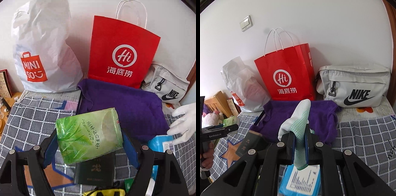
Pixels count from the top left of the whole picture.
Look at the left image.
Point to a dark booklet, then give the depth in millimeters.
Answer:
(97,169), 138 millimeters

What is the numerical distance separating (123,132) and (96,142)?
34mm

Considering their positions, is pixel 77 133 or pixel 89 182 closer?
pixel 77 133

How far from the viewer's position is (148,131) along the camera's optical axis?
0.905 ft

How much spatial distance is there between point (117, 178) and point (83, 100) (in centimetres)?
26.4

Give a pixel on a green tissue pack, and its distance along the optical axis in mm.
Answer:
[89,135], 93 mm

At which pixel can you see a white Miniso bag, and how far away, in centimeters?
(42, 49), 17.1 centimeters

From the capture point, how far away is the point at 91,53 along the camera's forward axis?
0.916 ft

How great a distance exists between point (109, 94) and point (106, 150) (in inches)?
10.95

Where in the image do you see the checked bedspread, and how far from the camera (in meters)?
(31, 120), 0.231 meters

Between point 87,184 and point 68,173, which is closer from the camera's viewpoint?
point 87,184

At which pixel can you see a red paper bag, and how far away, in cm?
(121, 52), 27.0 cm

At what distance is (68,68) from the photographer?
0.260 meters

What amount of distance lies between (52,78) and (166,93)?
0.476m

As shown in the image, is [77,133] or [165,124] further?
[165,124]

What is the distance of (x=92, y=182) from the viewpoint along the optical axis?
0.118 m

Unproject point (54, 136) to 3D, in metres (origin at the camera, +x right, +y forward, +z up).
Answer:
(-0.047, 0.086, -0.041)

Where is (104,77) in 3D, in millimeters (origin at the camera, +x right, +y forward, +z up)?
(25, 349, 80)

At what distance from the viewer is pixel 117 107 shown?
324 millimetres

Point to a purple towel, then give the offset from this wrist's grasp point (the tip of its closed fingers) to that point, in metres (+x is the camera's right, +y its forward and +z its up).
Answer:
(122, 102), offset (0.103, 0.215, 0.027)

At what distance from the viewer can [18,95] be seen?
0.480m

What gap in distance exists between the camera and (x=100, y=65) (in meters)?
0.312

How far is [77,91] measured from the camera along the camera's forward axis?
34.9cm
